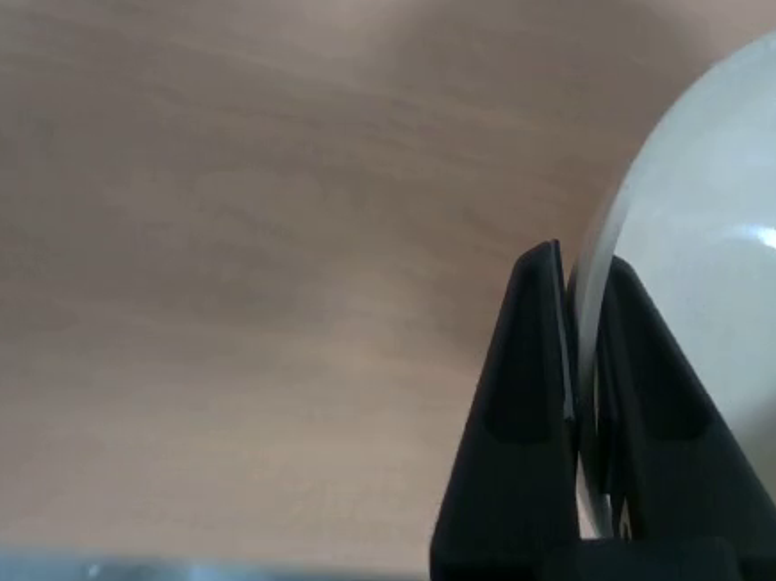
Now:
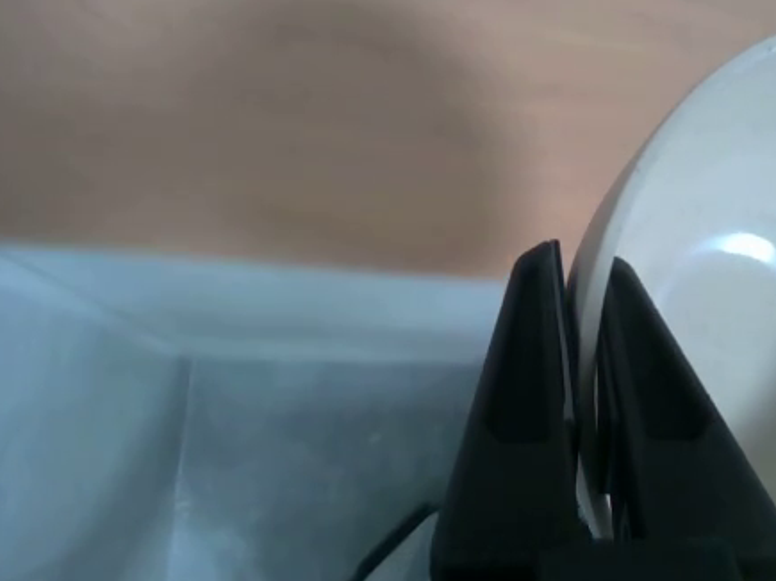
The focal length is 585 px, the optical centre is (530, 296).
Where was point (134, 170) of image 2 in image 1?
out of view
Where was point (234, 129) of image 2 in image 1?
[73, 318]
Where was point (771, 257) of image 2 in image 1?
moved
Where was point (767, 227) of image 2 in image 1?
moved
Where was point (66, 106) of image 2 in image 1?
out of view
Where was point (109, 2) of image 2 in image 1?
out of view
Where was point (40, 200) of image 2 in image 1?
out of view
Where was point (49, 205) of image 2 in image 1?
out of view
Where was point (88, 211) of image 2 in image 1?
out of view
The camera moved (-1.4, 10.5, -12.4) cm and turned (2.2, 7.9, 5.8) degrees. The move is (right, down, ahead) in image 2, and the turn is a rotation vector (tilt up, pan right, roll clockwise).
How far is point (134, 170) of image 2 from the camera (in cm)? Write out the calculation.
Same point in image 1: out of view, so can't triangulate
Depth by eye ≈ 25.6 cm
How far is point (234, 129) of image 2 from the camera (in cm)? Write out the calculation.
Same point in image 1: (73, 318)
Lens distortion: too large to triangulate
Depth by eye ≈ 27.0 cm
